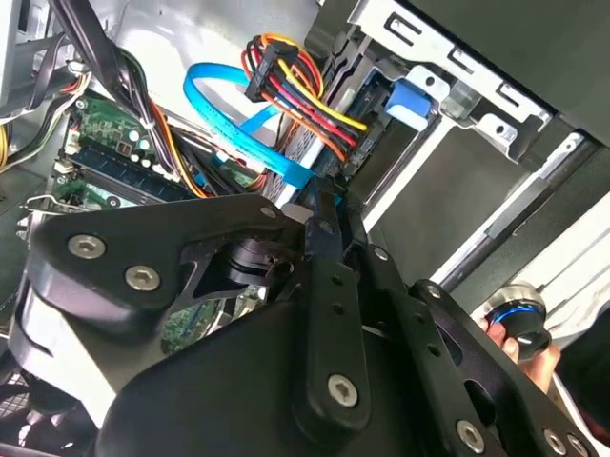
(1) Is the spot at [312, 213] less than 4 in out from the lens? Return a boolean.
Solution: False
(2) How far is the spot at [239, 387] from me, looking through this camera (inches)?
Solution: 2.5 in
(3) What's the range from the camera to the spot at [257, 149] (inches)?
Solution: 6.2 in
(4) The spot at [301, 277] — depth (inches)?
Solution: 3.6 in
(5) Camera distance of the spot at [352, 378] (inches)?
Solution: 2.6 in
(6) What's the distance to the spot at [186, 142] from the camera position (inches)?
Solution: 10.0 in
